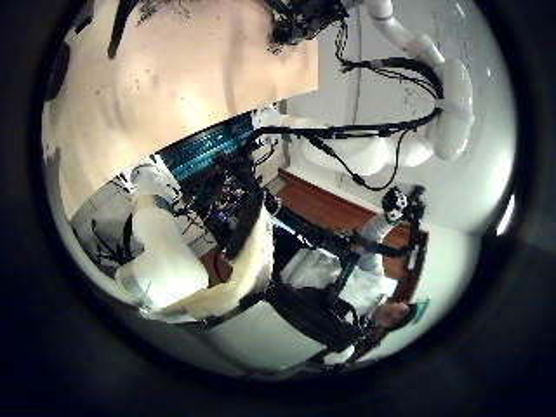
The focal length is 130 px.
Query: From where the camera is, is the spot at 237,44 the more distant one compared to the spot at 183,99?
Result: yep
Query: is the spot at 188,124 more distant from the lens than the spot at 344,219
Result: nope
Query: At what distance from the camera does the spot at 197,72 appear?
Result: roughly 25 centimeters
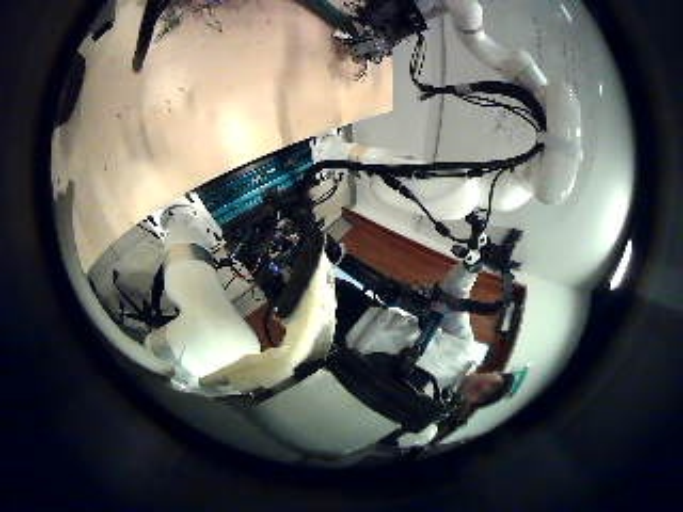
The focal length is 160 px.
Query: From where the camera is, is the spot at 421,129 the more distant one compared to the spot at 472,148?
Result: yep
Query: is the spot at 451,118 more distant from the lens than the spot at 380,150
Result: yep
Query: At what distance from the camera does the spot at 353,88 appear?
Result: roughly 48 centimeters
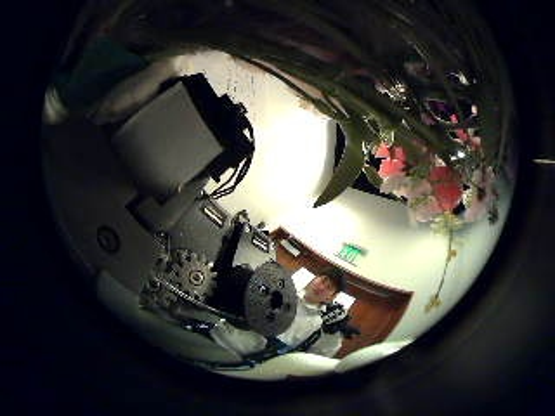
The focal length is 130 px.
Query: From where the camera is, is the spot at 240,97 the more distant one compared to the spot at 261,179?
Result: nope
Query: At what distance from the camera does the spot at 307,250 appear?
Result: roughly 115 centimeters
